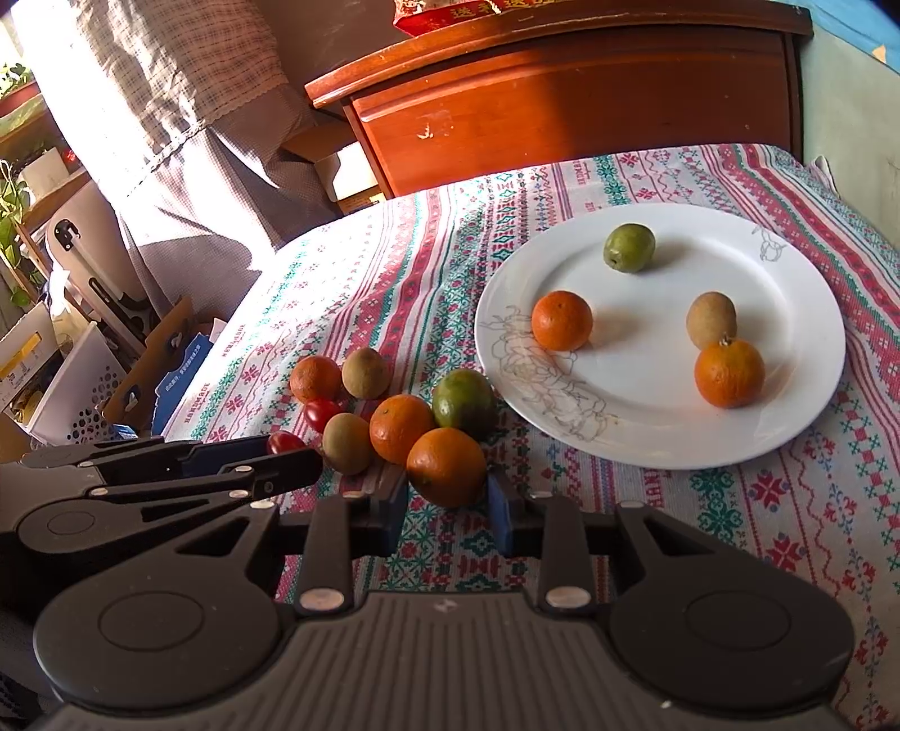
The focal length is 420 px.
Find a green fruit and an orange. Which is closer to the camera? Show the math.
Green fruit: at (629, 247), depth ≈ 21.1 cm
Orange: at (445, 465), depth ≈ 14.0 cm
Comparison: 14.0 < 21.1
Answer: orange
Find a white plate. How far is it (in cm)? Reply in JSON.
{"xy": [623, 399], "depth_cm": 17.2}
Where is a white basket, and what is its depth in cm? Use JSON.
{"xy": [91, 379], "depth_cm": 52.3}
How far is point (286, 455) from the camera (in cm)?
17.6
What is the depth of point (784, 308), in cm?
16.4
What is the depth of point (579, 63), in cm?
27.2
